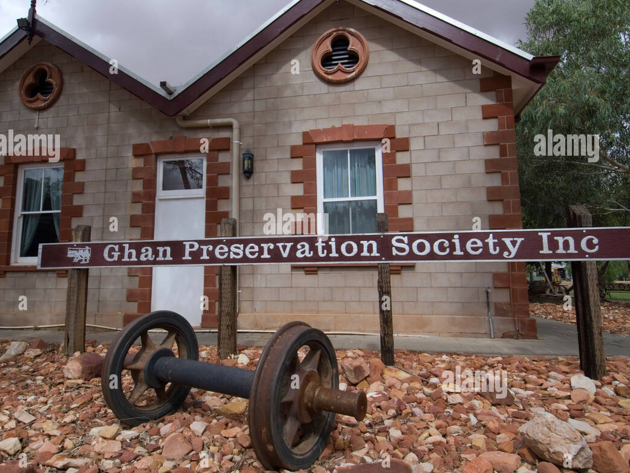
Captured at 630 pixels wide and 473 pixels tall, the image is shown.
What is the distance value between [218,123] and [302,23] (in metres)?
2.29

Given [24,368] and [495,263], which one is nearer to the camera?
[24,368]

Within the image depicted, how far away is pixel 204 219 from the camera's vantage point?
278 inches

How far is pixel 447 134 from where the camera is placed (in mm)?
6567

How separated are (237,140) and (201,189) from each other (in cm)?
108

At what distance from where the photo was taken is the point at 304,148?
22.5ft

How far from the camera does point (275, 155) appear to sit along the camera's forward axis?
696 centimetres

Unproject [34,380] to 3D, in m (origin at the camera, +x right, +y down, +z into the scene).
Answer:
(-2.96, 1.52, 4.08)

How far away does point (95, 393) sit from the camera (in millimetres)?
3623

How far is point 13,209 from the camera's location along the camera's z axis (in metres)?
7.66

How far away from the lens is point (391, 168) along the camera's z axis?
6586mm

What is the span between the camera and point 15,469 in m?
2.01

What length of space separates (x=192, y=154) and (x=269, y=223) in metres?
2.00

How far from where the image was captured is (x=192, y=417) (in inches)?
119

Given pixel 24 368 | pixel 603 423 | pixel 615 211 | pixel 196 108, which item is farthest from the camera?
pixel 615 211

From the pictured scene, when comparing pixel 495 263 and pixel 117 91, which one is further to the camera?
pixel 117 91

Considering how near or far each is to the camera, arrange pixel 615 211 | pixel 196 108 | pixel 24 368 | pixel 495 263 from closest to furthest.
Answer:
pixel 24 368 → pixel 495 263 → pixel 196 108 → pixel 615 211

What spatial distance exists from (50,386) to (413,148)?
5.82 m

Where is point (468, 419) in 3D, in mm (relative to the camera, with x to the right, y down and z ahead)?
(1138, 1358, 3000)

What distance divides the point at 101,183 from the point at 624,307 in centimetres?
1667

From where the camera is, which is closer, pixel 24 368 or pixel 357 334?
pixel 24 368

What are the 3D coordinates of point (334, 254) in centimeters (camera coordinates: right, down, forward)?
(20, 19, 425)

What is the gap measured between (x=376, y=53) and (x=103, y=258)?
5.38 m
